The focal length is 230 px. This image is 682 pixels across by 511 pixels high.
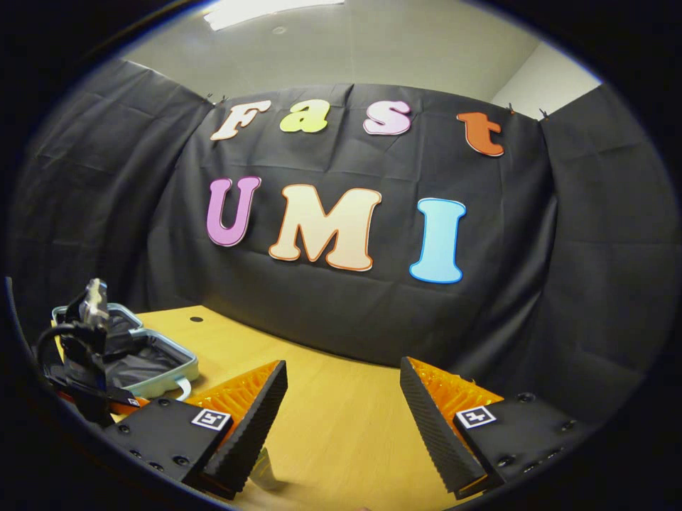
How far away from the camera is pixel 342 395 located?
49.0cm

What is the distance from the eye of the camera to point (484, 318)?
667 mm

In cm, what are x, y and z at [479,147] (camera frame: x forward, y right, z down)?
(69.5, 55.2, -49.6)

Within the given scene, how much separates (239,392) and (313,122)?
3.431ft

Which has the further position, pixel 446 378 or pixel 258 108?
pixel 258 108

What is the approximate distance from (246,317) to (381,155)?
0.87 m

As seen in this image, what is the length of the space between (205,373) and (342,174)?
2.751ft

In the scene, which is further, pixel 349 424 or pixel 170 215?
pixel 170 215

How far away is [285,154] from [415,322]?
87.2 cm

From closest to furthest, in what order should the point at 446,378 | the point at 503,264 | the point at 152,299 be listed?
the point at 446,378 < the point at 503,264 < the point at 152,299

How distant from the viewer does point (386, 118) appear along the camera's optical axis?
2.536 ft

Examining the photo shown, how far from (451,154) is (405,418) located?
3.223ft

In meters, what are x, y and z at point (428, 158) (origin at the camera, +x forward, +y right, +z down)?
(0.735, 0.321, -0.412)

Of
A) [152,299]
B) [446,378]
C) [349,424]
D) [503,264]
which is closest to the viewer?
[446,378]

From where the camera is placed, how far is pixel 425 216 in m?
0.72

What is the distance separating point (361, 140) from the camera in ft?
2.57

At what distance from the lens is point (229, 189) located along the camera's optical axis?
2.744 feet

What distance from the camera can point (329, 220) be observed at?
77.3 centimetres

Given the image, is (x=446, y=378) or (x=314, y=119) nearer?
(x=446, y=378)

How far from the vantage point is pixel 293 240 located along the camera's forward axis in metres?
0.78

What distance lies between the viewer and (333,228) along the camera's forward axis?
2.522ft

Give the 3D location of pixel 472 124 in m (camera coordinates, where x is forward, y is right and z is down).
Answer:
(0.703, 0.559, -0.646)

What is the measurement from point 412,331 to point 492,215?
546mm
